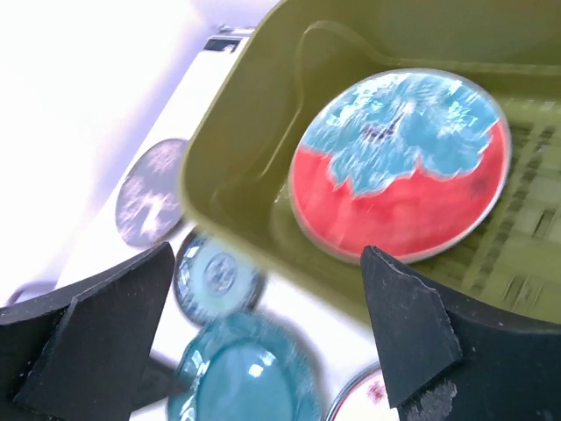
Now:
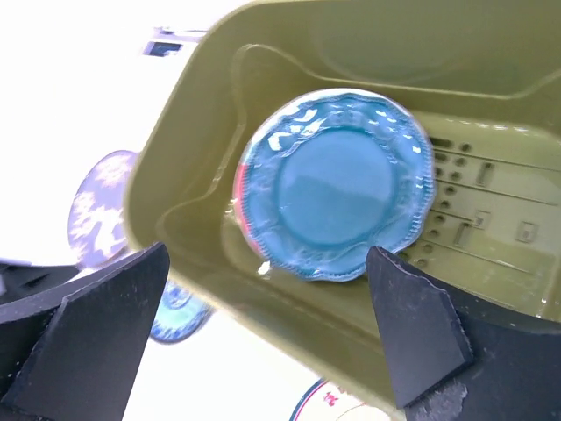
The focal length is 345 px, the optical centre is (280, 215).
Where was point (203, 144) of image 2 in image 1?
[261, 122]
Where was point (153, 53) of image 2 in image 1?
[210, 49]
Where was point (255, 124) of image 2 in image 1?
[314, 110]
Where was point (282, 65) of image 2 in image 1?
[346, 46]
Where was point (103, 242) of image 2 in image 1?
[150, 225]
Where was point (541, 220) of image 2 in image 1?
out of view
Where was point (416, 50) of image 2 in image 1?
[501, 20]
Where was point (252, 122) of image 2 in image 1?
[309, 105]
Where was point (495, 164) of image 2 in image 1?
out of view
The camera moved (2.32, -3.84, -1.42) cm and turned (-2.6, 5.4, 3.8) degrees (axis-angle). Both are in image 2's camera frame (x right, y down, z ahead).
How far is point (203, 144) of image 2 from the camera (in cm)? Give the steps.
In image 1: (261, 122)
Lens distortion: small
Without the rotation = (261, 122) rotated by (2.6, -5.4, -3.8) degrees = (221, 106)
Disparity in y = 106 - 144 = -38 px
Pixels from centre = 106 - 215 = -109 px
Depth = (focal length × move down - pixels from centre × move ahead) / disparity = (345 × (-3.84) - (-109) × (-1.42)) / (-38) = (-1324.8 - 154.78) / (-38) = -1479.58 / (-38) = 38.9 cm
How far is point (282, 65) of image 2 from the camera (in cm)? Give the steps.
In image 1: (346, 46)
Lens distortion: small
Without the rotation = (346, 46) rotated by (2.6, -5.4, -3.8) degrees = (302, 25)
Disparity in y = 25 - 65 = -40 px
Pixels from centre = 25 - 215 = -190 px
Depth = (focal length × move down - pixels from centre × move ahead) / disparity = (345 × (-3.84) - (-190) × (-1.42)) / (-40) = (-1324.8 - 269.8) / (-40) = -1594.6 / (-40) = 39.9 cm
